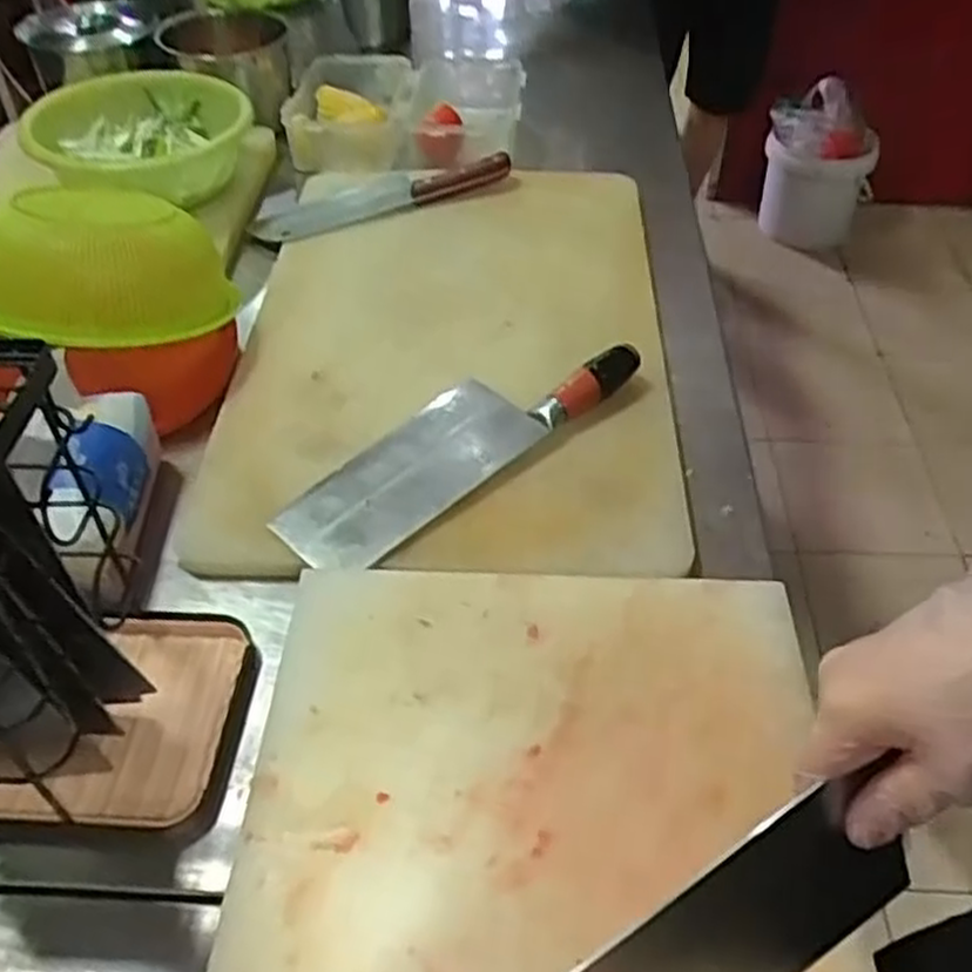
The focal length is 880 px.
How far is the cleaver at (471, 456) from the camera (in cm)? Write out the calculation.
Opposite edges: (314, 569), (628, 343)
Physical span ≈ 28.2 cm
Span in pixels = √((628 − 314)² + (569 − 343)²) = 387 px
Distance from the camera = focal length × physical span ÷ span in pixels = 880 × 28.2 ÷ 387 = 64.1 cm
